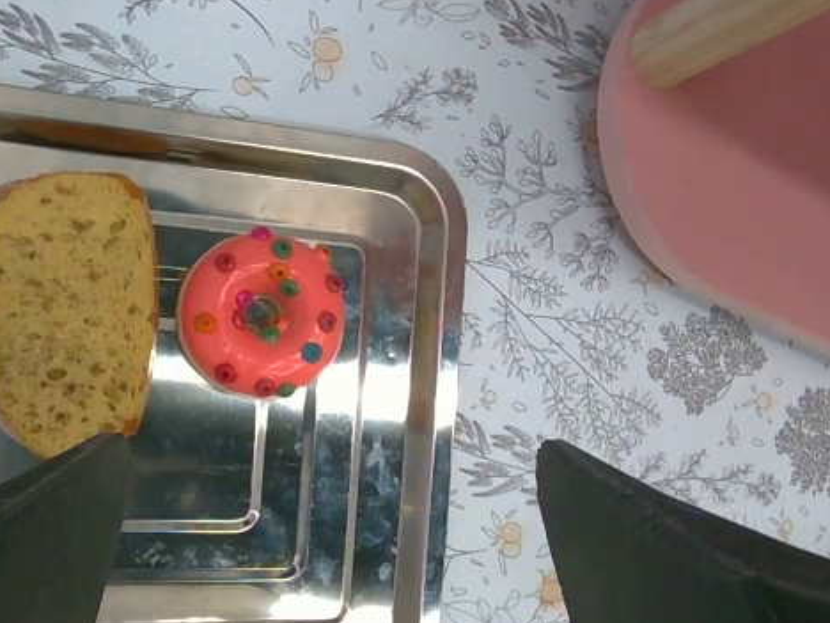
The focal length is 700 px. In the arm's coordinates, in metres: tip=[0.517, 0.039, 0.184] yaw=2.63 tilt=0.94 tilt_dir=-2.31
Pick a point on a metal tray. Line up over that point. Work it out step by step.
Metal tray: pixel (270, 602)
Spot straight below the gripper: (231, 421)
Gap right in the picture: about 0.018 m
Gap up in the picture: about -0.081 m
Picture right, in the arm's axes = (cos(yaw), sin(yaw)) = (cos(2.63), sin(2.63)) = (-0.872, 0.490)
Picture up, in the arm's axes = (-sin(yaw), cos(yaw)) = (-0.490, -0.872)
Move = gap right * picture right + gap up * picture up = 0.018 * (-0.872, 0.490) + (-0.081) * (-0.490, -0.872) = (0.024, 0.079) m
Goal = tip + move = (0.517, 0.039) + (0.024, 0.079) = (0.541, 0.118) m
Distance to move = sqrt(0.024^2 + 0.079^2) = 0.083 m
Lined up before the move (within 0.02 m)? 0.083 >= 0.02, so no
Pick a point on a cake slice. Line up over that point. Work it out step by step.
Cake slice: pixel (54, 256)
Spot straight below the gripper: (231, 421)
Gap right in the picture: about -0.070 m
Gap up in the picture: about 0.064 m
Picture right, in the arm's axes = (cos(yaw), sin(yaw)) = (cos(2.63), sin(2.63)) = (-0.872, 0.490)
Picture up, in the arm's axes = (-sin(yaw), cos(yaw)) = (-0.490, -0.872)
Move = gap right * picture right + gap up * picture up = -0.070 * (-0.872, 0.490) + 0.064 * (-0.490, -0.872) = (0.030, -0.090) m
Goal = tip + move = (0.517, 0.039) + (0.030, -0.090) = (0.547, -0.051) m
Distance to move = sqrt(0.030^2 + (-0.090)^2) = 0.095 m
Lined up before the move (within 0.02 m)? 0.095 >= 0.02, so no
